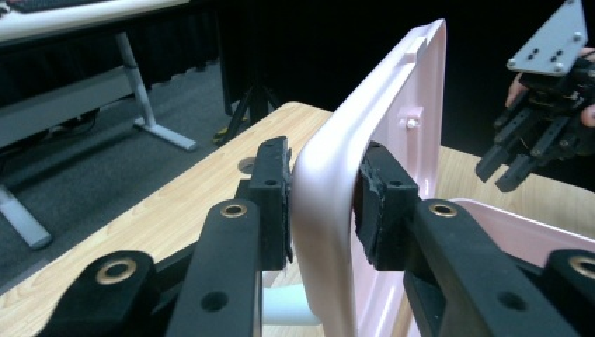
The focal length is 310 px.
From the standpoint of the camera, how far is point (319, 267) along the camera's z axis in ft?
0.324

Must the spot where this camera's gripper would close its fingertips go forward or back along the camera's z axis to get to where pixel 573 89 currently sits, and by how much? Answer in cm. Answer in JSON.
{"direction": "forward", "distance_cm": 18.7}

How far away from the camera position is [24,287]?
357mm

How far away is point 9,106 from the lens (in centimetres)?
124.7

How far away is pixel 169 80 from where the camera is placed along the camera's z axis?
224.0cm

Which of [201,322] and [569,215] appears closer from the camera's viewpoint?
[201,322]

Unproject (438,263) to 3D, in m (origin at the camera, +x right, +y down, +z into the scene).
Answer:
(0.029, 0.019, 0.062)

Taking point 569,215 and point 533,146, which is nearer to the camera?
point 533,146

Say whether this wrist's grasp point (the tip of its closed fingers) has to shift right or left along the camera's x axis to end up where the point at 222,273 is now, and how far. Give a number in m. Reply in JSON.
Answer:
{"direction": "left", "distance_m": 0.019}

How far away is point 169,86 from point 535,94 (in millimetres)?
2331

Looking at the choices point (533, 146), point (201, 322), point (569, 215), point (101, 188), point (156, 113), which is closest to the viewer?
point (201, 322)

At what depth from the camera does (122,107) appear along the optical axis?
2032 millimetres

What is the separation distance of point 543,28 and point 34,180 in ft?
6.424

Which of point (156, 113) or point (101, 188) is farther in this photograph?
point (156, 113)

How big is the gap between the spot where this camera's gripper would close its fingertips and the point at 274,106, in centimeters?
149.4

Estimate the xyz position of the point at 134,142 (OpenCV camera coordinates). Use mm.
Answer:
(-933, -150, 1729)

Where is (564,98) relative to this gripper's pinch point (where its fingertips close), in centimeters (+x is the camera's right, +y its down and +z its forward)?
(26.1, -6.5, 19.3)

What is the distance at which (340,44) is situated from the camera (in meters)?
1.140

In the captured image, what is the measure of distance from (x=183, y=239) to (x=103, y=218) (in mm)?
1136

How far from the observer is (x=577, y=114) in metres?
0.293

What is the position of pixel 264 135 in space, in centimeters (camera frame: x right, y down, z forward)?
(-6.6, -6.6, 60.5)

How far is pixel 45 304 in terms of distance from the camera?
342 mm

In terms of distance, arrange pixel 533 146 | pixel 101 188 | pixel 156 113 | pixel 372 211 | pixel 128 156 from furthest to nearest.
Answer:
pixel 156 113 > pixel 128 156 > pixel 101 188 > pixel 533 146 > pixel 372 211

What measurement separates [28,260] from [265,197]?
1.514 metres

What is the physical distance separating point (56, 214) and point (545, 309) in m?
1.694

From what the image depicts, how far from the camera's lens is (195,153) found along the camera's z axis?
5.378 ft
